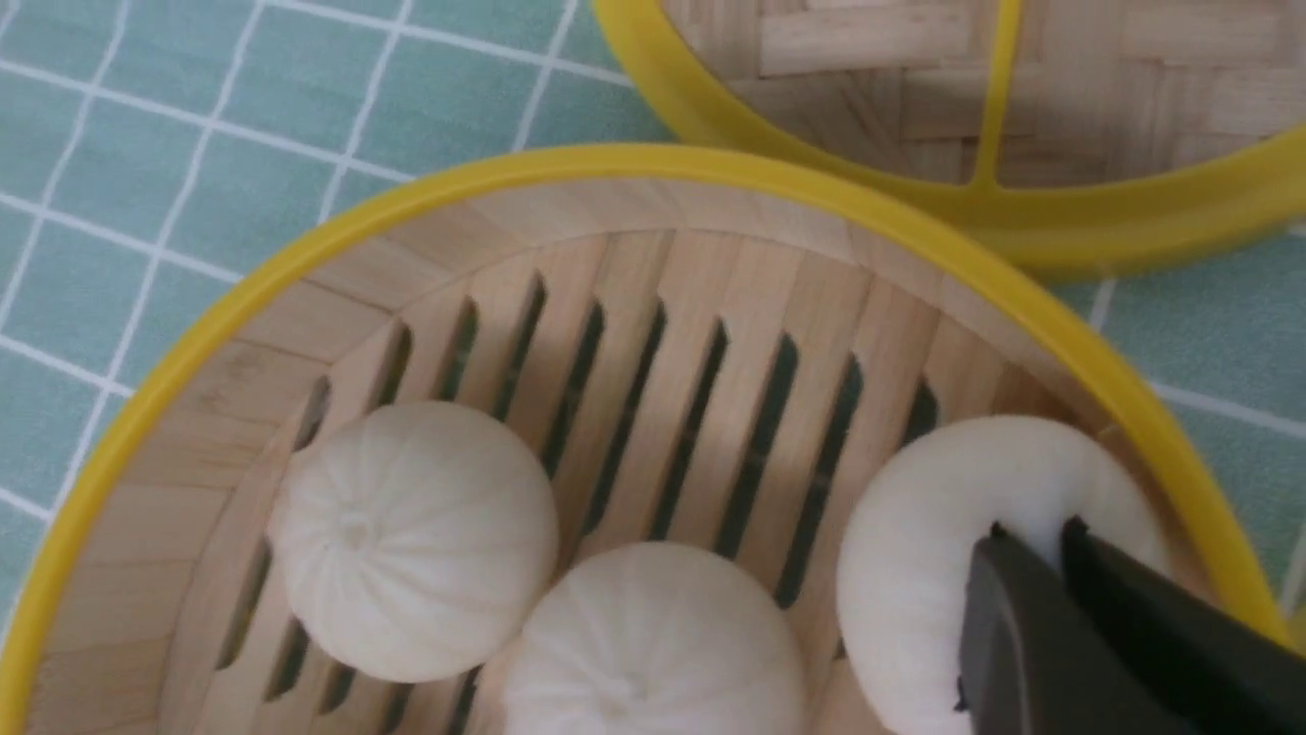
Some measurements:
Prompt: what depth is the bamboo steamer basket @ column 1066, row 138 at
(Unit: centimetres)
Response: 18.4

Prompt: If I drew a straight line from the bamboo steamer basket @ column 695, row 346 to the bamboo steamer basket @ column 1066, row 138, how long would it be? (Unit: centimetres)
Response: 8.4

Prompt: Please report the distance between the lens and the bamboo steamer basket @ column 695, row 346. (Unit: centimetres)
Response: 19.1

